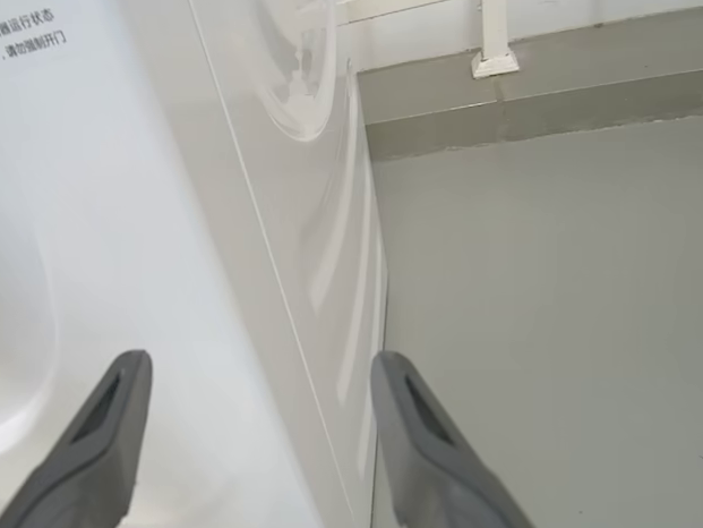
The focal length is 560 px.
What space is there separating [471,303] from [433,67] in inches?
21.48

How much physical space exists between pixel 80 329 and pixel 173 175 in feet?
0.33

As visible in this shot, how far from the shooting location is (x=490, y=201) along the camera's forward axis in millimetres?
838

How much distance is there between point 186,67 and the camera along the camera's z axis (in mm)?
180

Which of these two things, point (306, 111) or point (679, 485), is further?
point (679, 485)

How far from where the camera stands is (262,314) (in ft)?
0.80

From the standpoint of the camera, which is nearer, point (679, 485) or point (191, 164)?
point (191, 164)

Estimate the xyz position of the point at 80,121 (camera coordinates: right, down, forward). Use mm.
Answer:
(-86, -46, 165)

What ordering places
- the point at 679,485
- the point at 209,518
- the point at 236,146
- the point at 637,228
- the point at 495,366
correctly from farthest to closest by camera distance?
the point at 637,228
the point at 495,366
the point at 679,485
the point at 209,518
the point at 236,146

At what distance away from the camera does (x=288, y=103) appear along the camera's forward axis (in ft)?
0.99

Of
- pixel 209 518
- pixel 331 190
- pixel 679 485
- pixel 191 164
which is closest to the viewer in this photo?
pixel 191 164

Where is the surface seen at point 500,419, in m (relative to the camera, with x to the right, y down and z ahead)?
(0.141, 0.152, 0.567)

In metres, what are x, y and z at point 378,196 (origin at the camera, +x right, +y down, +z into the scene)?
(0.039, -0.105, 0.898)

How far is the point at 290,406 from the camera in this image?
10.88 inches

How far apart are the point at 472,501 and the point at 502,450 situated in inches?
19.88

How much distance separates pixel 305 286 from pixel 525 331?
403mm

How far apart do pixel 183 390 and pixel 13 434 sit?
0.15m

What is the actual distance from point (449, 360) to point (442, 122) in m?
0.44

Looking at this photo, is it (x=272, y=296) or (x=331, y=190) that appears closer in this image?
(x=272, y=296)

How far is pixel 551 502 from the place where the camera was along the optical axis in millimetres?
497

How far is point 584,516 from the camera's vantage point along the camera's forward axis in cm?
48.5

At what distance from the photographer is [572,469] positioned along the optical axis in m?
0.52

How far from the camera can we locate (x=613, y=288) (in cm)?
67.8
